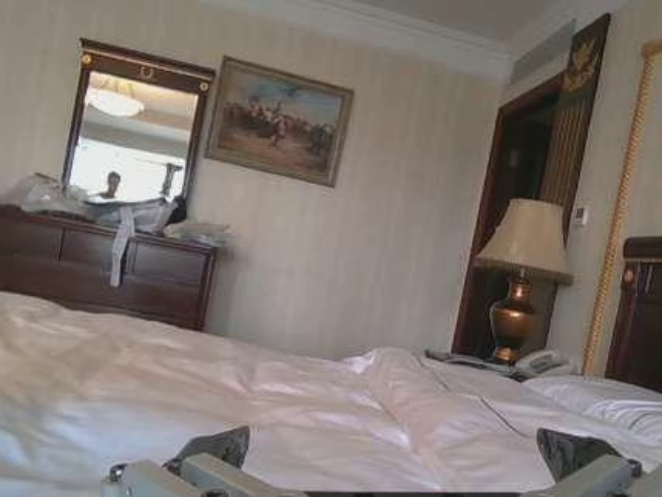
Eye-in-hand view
From the lens, the spot at pixel (238, 320) is about 3.76m away.
The vector from the spot at pixel (102, 338) to the spot at pixel (113, 250) has a length of 1.85m.
When the spot at pixel (144, 261) and the spot at pixel (597, 315) are compared by camera distance, the farther is the spot at pixel (144, 261).
The spot at pixel (113, 250) has a depth from the camera of 3.15m.
From the spot at pixel (597, 315) to the spot at pixel (344, 31) it is 2.43m.
Comparing how far the spot at pixel (344, 31) and the spot at pixel (48, 263) are from the camera, the farther is the spot at pixel (344, 31).
